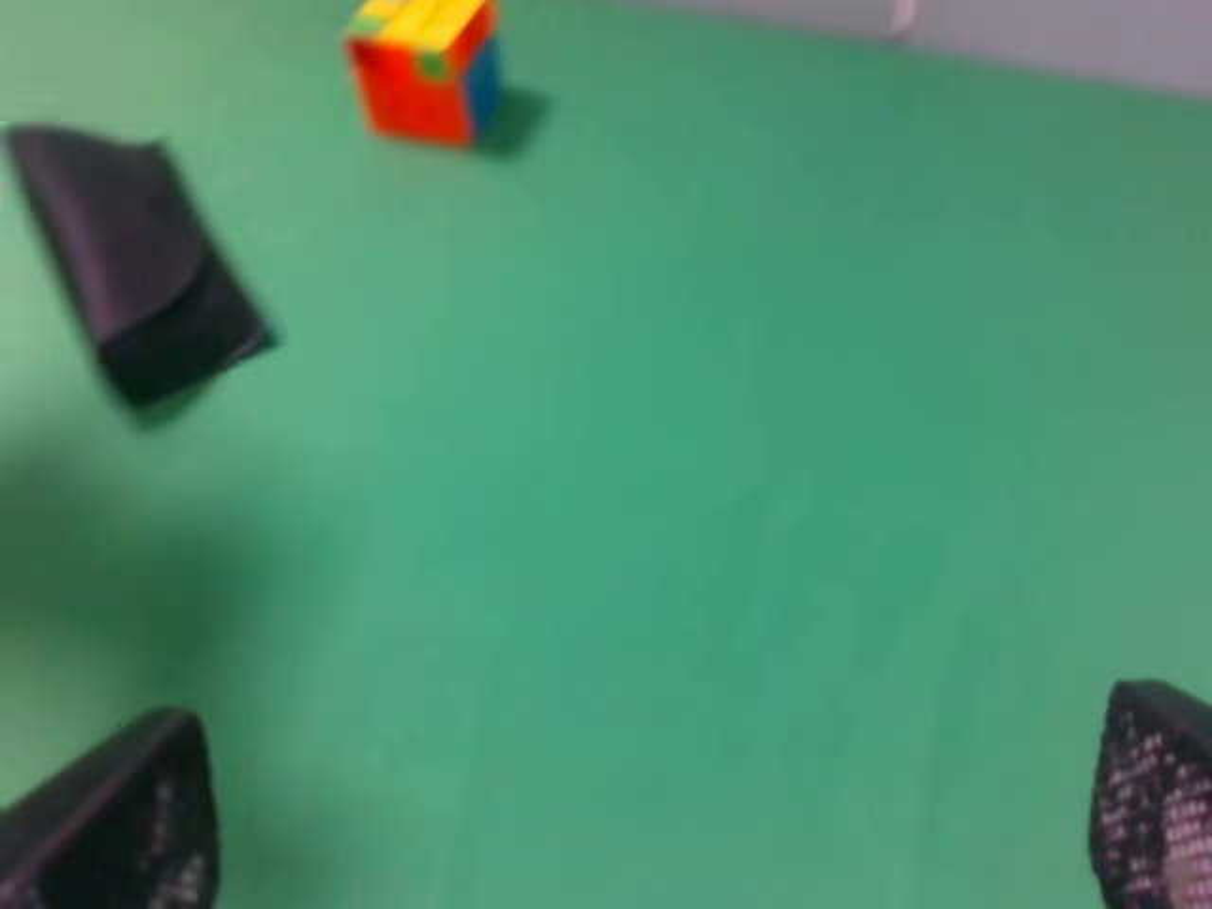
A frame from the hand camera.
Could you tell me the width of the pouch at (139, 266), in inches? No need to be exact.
about 3 in
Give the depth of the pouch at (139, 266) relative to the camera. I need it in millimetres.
about 501 mm
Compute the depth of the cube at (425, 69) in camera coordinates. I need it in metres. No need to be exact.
about 0.57 m
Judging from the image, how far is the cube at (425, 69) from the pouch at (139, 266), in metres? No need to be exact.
about 0.17 m
